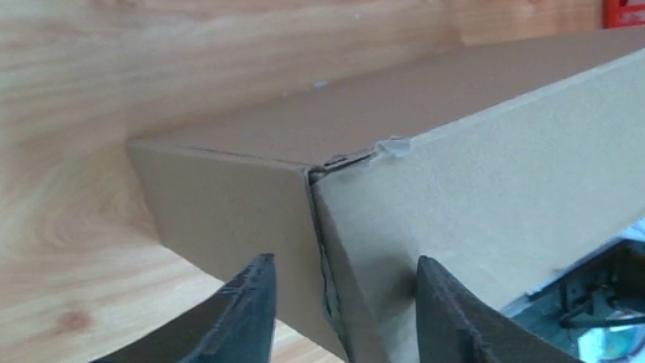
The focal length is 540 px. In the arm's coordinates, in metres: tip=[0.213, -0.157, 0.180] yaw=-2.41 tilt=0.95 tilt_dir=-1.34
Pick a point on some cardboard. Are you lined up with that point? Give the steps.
Cardboard: at (479, 159)
Spot straight below the gripper: (343, 264)
Gap right in the picture ≈ 0.049 m
Gap up in the picture ≈ 0.030 m
Picture right, in the arm's axes = (cos(yaw), sin(yaw)) = (cos(-2.41), sin(-2.41)) = (-0.744, -0.668)
Picture up, in the arm's axes = (-sin(yaw), cos(yaw)) = (0.668, -0.744)
Move = gap right · picture right + gap up · picture up = 0.049 · (-0.744, -0.668) + 0.030 · (0.668, -0.744) = (-0.016, -0.055) m
Target = tip + move = (0.213, -0.157) + (-0.016, -0.055) = (0.197, -0.212) m
Distance to move = √((-0.016)² + (-0.055)²) = 0.057 m
Lined up (within 0.02 m)? 0.057 ≥ 0.02, so no
